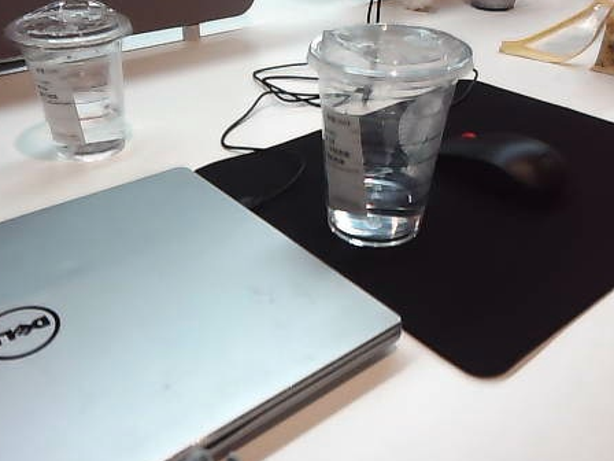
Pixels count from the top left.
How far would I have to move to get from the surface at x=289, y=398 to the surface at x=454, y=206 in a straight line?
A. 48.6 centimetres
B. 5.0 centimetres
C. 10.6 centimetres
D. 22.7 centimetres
D. 22.7 centimetres
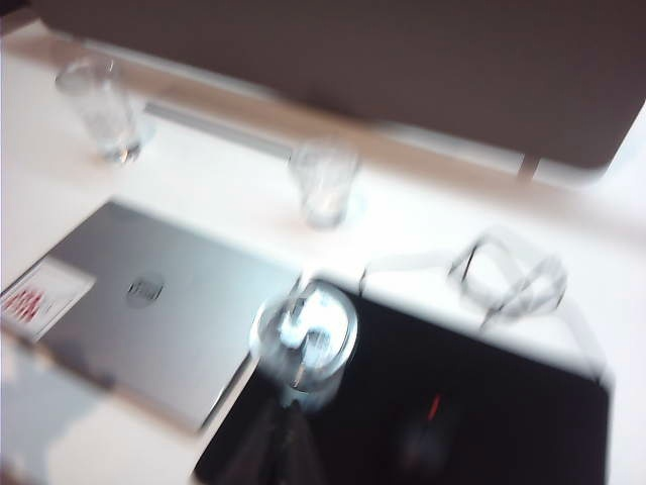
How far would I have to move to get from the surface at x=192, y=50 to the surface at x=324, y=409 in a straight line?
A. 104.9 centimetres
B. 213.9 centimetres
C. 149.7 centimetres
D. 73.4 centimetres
D. 73.4 centimetres
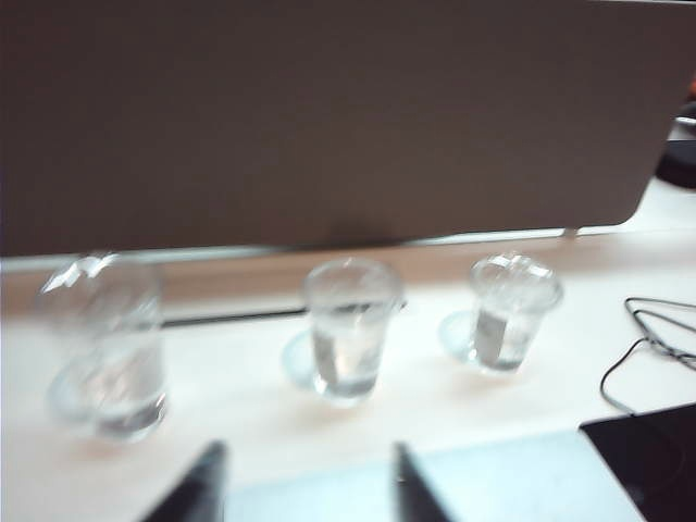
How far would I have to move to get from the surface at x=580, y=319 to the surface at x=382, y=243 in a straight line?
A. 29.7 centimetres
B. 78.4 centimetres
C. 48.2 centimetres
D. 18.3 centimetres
A. 29.7 centimetres
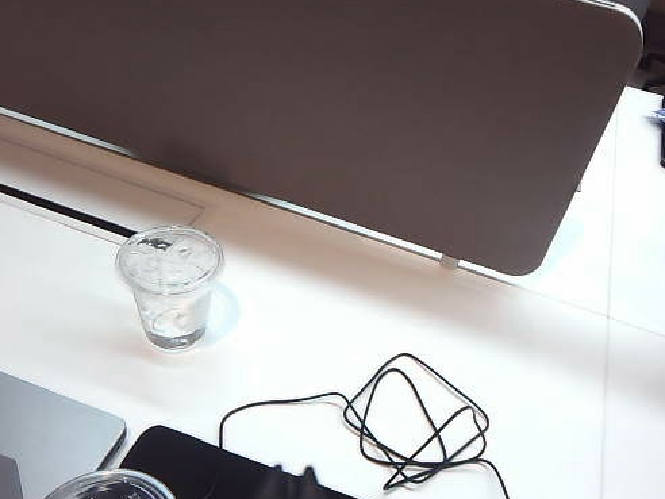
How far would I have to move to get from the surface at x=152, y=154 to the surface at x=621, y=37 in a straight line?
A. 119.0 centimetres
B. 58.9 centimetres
B. 58.9 centimetres
